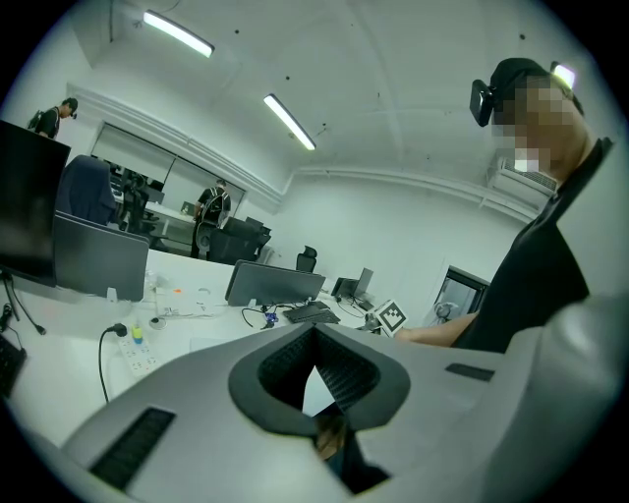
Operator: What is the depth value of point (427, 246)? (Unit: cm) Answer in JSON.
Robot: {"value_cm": 205.7}
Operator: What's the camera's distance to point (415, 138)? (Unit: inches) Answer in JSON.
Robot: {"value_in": 70.7}
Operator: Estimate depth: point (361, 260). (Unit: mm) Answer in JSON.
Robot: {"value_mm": 2596}
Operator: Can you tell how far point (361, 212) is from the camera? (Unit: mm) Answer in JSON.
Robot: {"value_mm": 2779}
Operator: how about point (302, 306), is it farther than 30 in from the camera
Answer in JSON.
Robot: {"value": true}
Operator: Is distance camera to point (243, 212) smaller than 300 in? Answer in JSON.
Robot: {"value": true}
